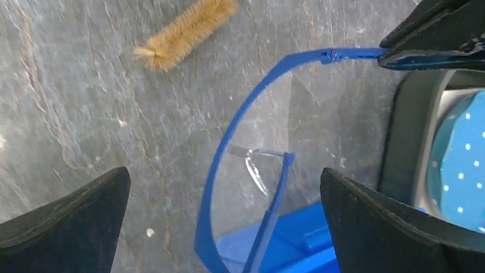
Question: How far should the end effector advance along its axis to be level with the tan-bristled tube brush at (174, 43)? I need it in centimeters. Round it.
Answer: 13 cm.

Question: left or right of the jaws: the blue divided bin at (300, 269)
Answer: Right.

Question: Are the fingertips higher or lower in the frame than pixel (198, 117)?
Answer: Lower.

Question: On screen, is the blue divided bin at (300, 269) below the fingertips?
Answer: Yes.

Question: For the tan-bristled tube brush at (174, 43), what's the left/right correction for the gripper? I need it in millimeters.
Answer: 36 mm to the left.

